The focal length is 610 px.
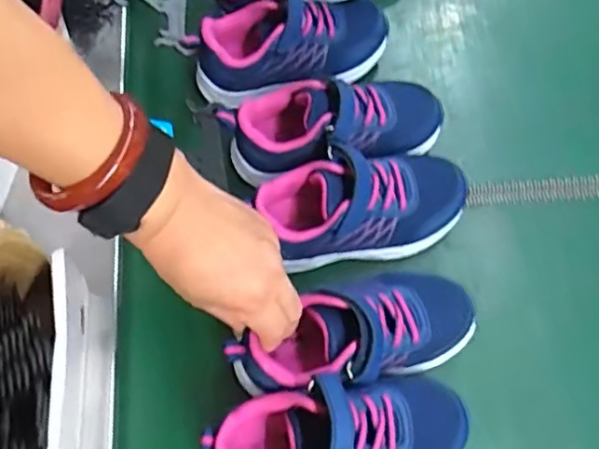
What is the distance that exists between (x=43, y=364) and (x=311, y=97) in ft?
0.874

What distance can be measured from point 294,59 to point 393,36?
0.402 ft

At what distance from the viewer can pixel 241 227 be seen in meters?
0.353

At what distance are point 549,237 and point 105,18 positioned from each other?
1.424 ft

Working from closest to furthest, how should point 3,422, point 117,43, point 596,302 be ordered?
point 3,422 < point 596,302 < point 117,43

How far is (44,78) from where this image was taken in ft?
0.858

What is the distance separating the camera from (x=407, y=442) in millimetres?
384

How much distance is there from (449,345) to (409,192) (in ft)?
0.369

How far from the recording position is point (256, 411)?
15.26 inches

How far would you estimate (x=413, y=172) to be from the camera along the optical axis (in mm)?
462

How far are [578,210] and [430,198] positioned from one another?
0.142m

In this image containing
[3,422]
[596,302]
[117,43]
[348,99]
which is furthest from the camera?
[117,43]

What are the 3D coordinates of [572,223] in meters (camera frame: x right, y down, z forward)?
(0.224, -0.001, 0.510)

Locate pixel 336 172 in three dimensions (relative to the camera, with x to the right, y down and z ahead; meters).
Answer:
(0.026, -0.037, 0.436)

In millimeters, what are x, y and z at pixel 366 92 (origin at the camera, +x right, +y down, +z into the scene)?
(52, -103, 481)

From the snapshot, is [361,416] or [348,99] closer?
[361,416]

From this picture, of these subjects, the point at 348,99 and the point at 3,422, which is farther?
the point at 348,99

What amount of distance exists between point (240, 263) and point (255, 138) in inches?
6.03

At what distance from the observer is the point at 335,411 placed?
366 millimetres

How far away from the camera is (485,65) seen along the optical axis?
0.580 meters

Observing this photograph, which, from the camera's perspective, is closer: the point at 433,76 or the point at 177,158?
the point at 177,158

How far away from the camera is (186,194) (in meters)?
0.339

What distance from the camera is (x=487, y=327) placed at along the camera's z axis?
515mm
